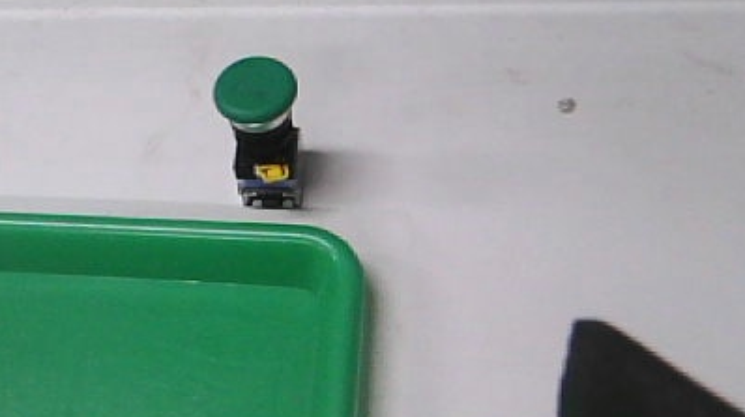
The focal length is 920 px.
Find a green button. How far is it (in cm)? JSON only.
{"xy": [259, 86], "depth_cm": 41.2}
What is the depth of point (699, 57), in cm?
48.8
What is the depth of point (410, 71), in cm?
50.8
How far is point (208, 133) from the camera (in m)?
0.50
